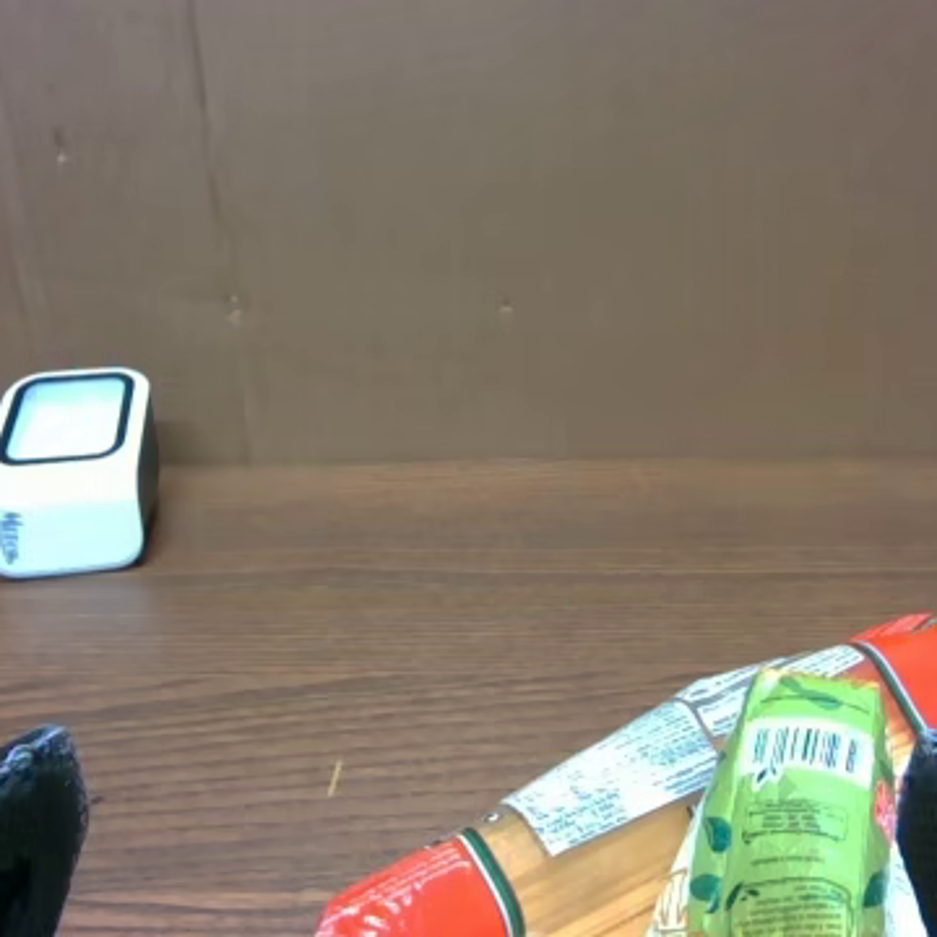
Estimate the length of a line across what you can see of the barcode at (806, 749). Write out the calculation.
Real size ~ 3.2 cm
Endpoints: (750, 743), (869, 756)
Size in the image = sqrt((869 - 750)**2 + (756 - 743)**2) = 120 px
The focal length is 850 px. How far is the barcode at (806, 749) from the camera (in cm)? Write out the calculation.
Depth = focal length * real size / size in the image = 850 * 3.2 / 120 = 22.7 cm
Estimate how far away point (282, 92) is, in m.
0.546
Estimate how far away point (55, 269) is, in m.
0.589
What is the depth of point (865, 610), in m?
0.457
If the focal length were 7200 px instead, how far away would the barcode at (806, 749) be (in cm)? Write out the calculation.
Depth = focal length * real size / size in the image = 7200 * 3.2 / 120 = 192.0 cm
